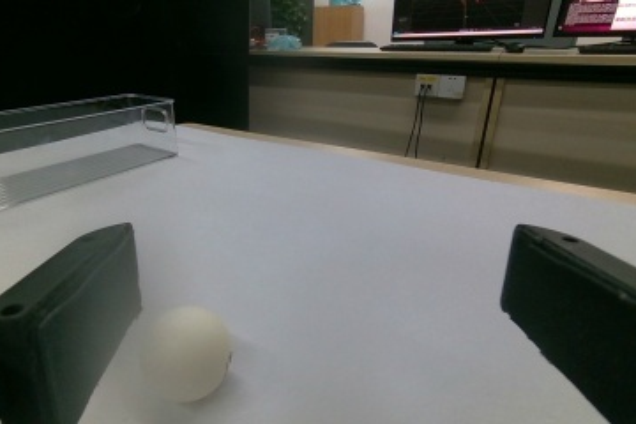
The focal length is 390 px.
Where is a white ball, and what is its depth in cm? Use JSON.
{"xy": [186, 357], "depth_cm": 16.3}
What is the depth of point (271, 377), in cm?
18.5
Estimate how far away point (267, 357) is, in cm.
19.7
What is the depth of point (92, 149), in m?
0.418
